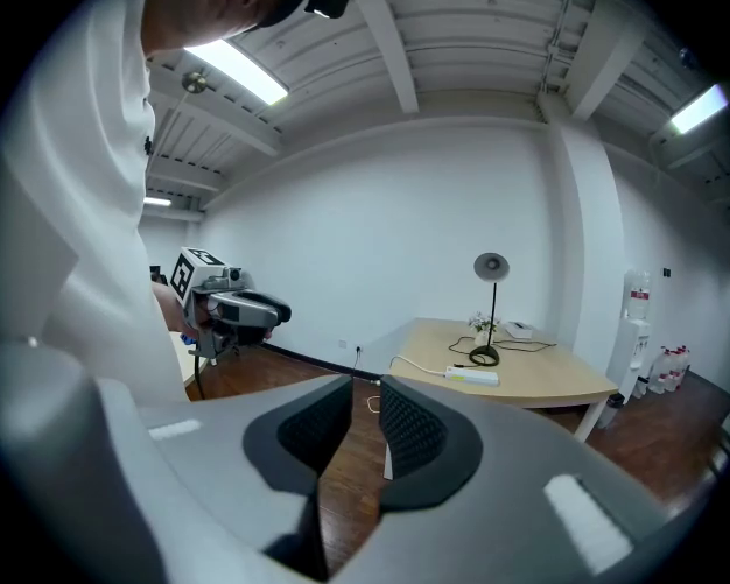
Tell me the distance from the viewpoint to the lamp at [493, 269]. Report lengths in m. About 0.66m.
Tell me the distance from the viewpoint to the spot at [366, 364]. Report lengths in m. About 1.84m.
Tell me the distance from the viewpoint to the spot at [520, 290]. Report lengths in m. About 1.15m.
